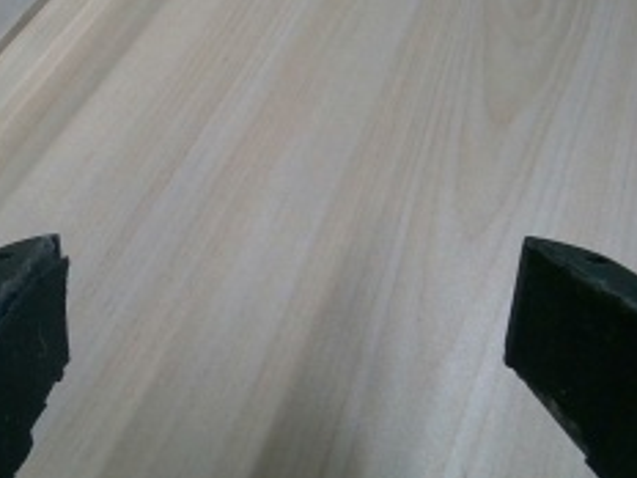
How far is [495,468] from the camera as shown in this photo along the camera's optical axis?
5.57 inches

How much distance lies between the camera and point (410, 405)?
0.14 m

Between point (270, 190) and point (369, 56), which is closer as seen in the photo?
point (270, 190)

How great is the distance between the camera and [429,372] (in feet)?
0.49

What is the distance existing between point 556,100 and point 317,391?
124 mm

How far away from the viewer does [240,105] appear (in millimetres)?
171

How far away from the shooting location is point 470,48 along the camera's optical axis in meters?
0.20

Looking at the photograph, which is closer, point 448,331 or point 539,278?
point 539,278

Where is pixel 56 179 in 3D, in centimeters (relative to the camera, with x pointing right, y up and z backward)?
(-6.8, 1.5, -14.7)

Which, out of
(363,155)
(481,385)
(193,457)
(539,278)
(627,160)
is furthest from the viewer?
(627,160)

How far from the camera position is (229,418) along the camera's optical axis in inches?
5.19

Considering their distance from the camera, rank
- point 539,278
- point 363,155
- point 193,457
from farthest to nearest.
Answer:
point 363,155 → point 193,457 → point 539,278

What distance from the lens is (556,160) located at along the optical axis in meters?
0.19

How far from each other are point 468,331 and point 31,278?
4.43 inches

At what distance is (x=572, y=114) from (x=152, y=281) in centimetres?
14.1

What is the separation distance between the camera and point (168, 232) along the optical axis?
0.15 meters

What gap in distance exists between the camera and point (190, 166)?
159 mm

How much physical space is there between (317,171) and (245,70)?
40 mm

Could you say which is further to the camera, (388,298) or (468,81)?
(468,81)

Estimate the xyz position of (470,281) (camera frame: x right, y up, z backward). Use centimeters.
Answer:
(3.9, -1.1, -16.2)

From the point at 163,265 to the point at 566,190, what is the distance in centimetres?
11.8

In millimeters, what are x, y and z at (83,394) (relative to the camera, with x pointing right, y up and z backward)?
(-52, -34, -127)

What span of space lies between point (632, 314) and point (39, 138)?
13.9 cm
